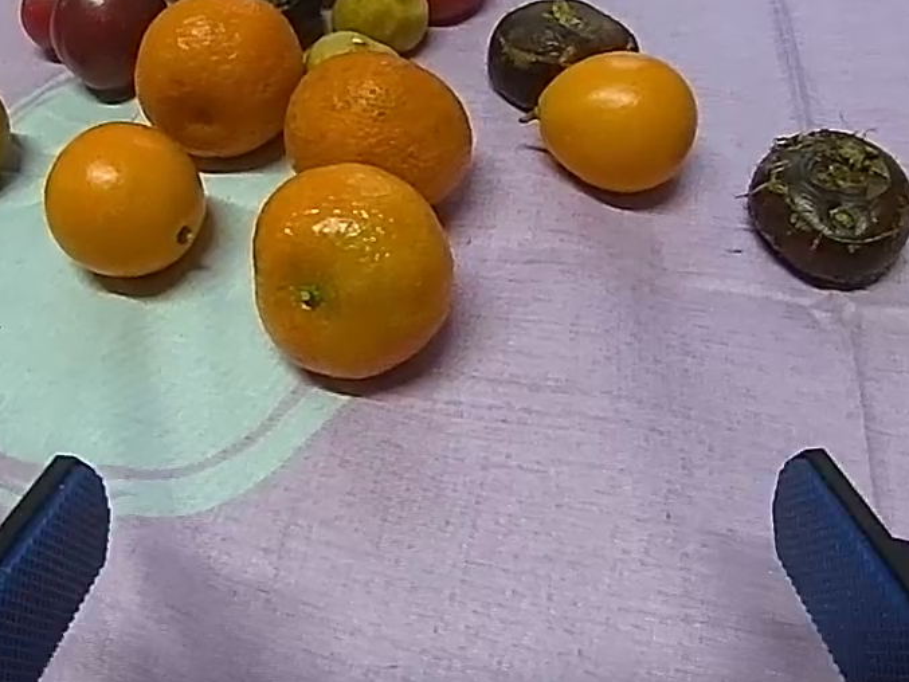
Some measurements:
Operator: From the camera's view, which side of the dark brown fruit near x=831, y=206 should I push, right or left, to slide it away from the orange near x=355, y=266?
Robot: Left
Operator: To set a block down between the orange near x=355, y=266 and the dark brown fruit near x=831, y=206 in the image, which side of the dark brown fruit near x=831, y=206 should it go on, right or left?
Robot: Left
